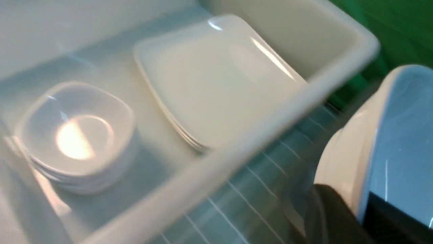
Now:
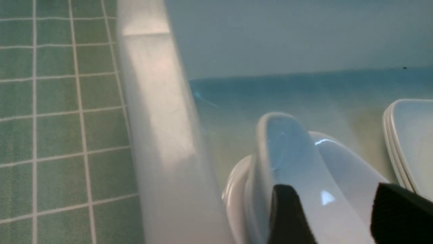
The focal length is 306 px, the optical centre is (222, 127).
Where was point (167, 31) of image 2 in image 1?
out of view
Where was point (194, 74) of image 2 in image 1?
[8, 72]
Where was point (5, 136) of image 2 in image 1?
out of view
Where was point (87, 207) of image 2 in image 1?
out of view
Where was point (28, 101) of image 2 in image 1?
out of view
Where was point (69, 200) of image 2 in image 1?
out of view
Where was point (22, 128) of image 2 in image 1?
out of view
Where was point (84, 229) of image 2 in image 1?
out of view
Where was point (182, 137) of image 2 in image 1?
out of view
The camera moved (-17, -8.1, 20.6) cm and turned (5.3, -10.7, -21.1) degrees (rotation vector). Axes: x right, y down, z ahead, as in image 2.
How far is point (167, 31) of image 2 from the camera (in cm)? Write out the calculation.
Same point in image 1: out of view, so can't triangulate
Depth ≈ 16.8 cm
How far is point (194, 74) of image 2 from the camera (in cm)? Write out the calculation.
Same point in image 1: (8, 72)
Lens distortion: small
Without the rotation = (8, 72) rotated by (-5.3, 10.7, 21.1) degrees = (111, 49)
Disparity in x = 111 - 194 = -83 px
Pixels from centre = 111 - 222 = -111 px
Depth = (focal length × move right - pixels from centre × move ahead) / disparity = (306 × (-17) - (-111) × 20.6) / (-83) = (-5202 - (-2286.6)) / (-83) = -2915.4 / (-83) = 35.1 cm
